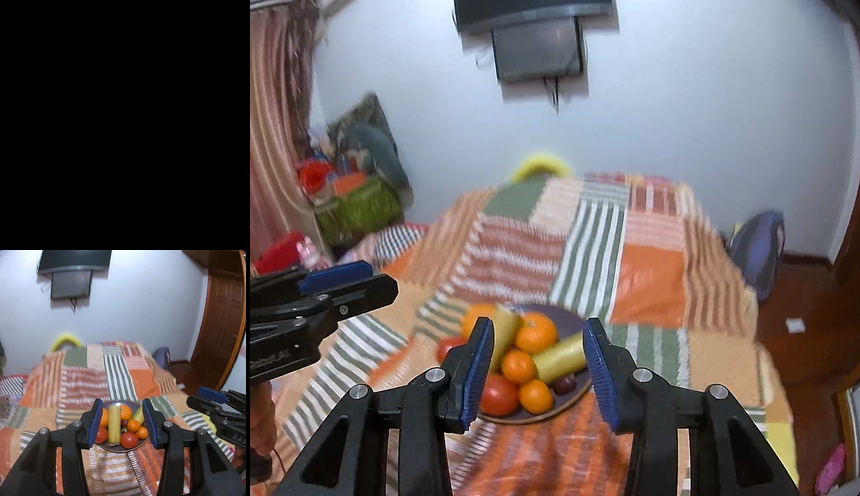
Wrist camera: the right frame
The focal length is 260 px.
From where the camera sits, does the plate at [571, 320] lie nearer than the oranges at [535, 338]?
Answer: no
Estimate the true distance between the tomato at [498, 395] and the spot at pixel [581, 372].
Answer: As the crow flies, the tomato at [498, 395] to the spot at pixel [581, 372] is 10 centimetres.
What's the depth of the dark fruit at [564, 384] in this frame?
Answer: The dark fruit at [564, 384] has a depth from the camera of 26 centimetres.
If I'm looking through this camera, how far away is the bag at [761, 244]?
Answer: Measured from the camera, the bag at [761, 244] is 99 centimetres away.
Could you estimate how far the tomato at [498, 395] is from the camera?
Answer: The tomato at [498, 395] is at a depth of 23 centimetres.
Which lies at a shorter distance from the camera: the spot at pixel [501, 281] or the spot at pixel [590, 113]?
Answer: For the spot at pixel [501, 281] versus the spot at pixel [590, 113], closer to the camera is the spot at pixel [501, 281].
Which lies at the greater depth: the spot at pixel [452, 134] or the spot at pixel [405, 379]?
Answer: From the camera's viewpoint, the farther of the spot at pixel [452, 134] and the spot at pixel [405, 379] is the spot at pixel [452, 134].
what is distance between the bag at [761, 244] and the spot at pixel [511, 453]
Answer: The straight-line distance between the bag at [761, 244] and the spot at pixel [511, 453] is 134 centimetres.
